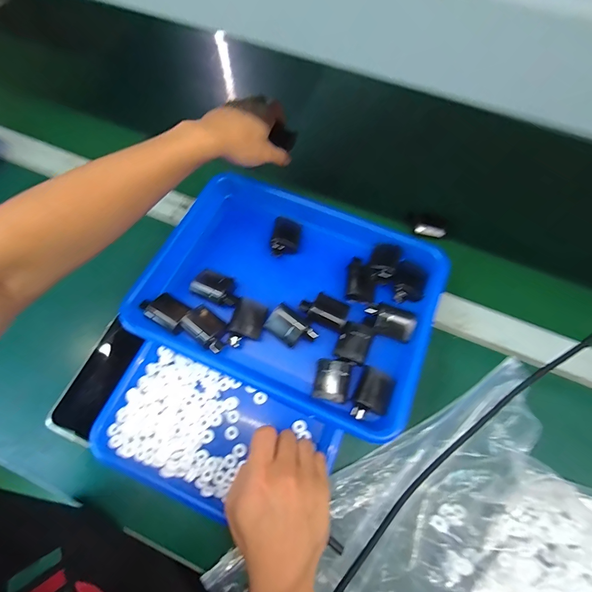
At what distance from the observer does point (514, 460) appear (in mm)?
315

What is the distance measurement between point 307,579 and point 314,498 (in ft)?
0.194

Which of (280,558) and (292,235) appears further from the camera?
(292,235)

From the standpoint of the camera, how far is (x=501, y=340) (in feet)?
1.346

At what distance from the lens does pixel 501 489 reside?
1.058ft

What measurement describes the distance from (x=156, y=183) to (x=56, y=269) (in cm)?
11.8

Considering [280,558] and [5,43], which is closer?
[280,558]

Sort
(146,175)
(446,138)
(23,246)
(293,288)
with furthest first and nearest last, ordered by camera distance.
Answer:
(446,138) > (293,288) > (146,175) > (23,246)

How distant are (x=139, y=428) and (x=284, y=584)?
20.8 cm

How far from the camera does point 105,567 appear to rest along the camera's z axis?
33.4cm

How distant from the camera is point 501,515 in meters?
0.326

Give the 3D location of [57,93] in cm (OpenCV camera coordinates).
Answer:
(-50.8, -43.0, 68.8)

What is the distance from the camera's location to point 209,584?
0.302m

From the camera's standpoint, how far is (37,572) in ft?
0.783

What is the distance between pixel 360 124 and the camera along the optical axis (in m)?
0.506

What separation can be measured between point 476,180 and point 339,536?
49.9 centimetres

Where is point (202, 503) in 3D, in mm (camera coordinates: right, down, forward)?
(-94, 209, 316)

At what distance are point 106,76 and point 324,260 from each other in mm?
703

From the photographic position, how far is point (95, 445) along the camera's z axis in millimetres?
336

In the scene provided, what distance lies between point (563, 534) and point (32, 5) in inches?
48.06

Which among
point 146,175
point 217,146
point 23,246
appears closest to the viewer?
point 23,246

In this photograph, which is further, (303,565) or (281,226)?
(281,226)

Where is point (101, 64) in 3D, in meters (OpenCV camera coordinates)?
(-0.423, -0.503, 0.705)
